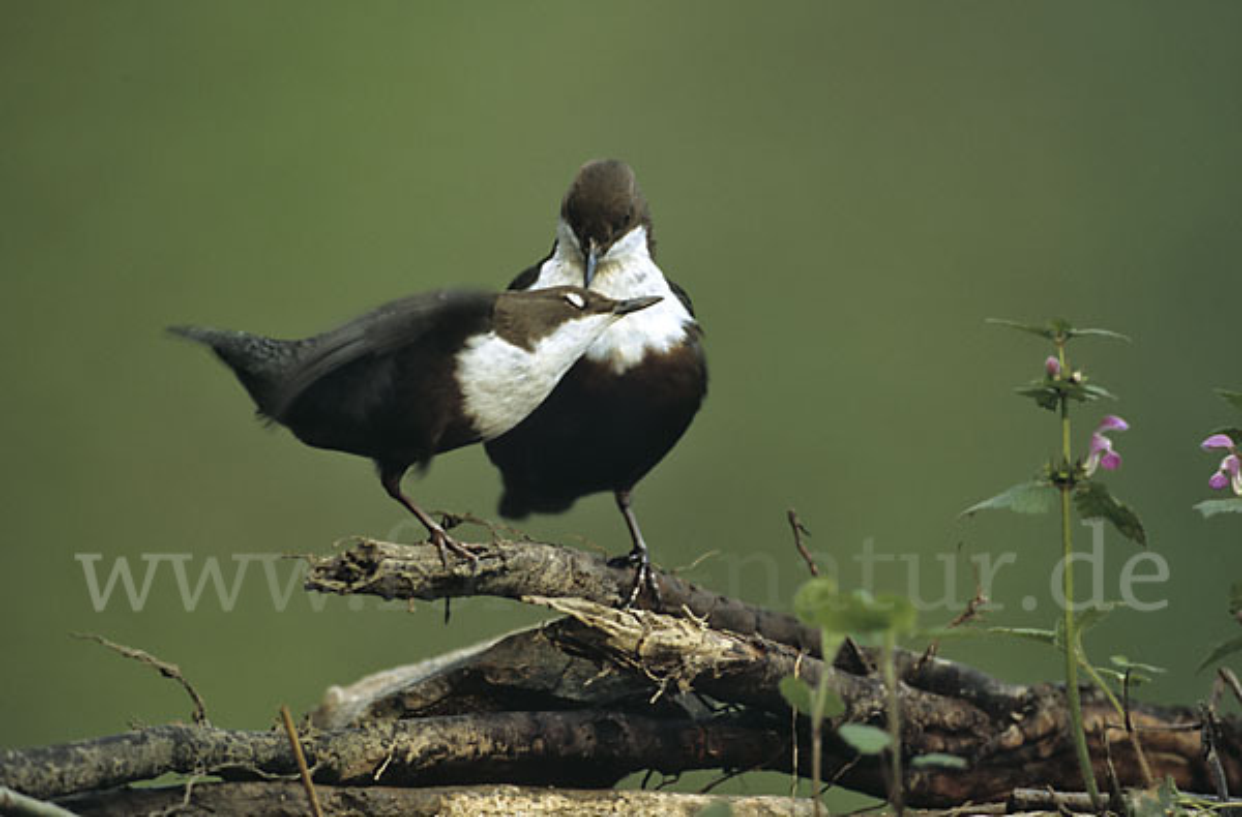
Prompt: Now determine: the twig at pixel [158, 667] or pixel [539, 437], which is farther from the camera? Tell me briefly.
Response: The more distant is pixel [539, 437].

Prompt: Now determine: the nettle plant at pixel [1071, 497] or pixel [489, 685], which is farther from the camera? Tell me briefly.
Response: The more distant is pixel [489, 685].

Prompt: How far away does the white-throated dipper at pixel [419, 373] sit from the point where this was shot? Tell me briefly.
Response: It's 0.787 meters away.

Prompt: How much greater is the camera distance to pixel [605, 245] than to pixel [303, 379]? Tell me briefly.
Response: About 0.138 meters.

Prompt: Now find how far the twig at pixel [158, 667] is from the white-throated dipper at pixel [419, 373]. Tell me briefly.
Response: Approximately 0.151 meters.

